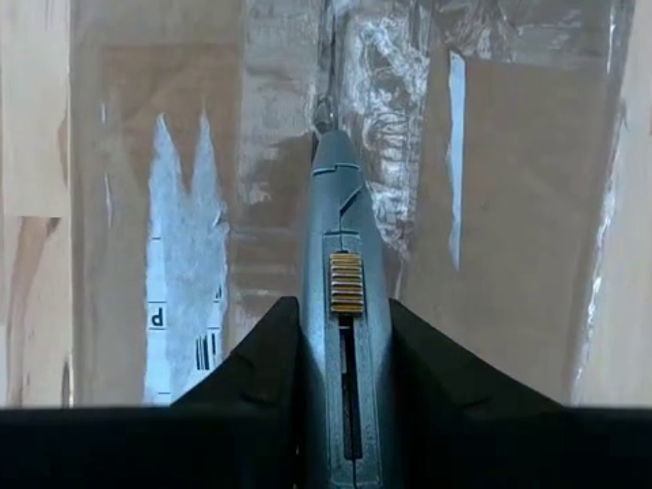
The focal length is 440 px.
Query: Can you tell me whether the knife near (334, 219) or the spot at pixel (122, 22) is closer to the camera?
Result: Of the knife near (334, 219) and the spot at pixel (122, 22), the shallower in depth is the knife near (334, 219).
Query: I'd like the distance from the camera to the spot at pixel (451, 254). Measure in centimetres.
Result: The spot at pixel (451, 254) is at a depth of 14.5 centimetres.
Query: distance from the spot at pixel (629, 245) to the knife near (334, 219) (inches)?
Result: Measured point to point, the spot at pixel (629, 245) and the knife near (334, 219) are 9.8 inches apart.
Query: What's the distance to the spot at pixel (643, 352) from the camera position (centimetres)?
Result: The camera is separated from the spot at pixel (643, 352) by 27.5 centimetres.
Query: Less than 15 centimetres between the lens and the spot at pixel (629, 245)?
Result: No
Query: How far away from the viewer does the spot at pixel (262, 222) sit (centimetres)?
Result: The spot at pixel (262, 222) sits 15.0 centimetres from the camera.
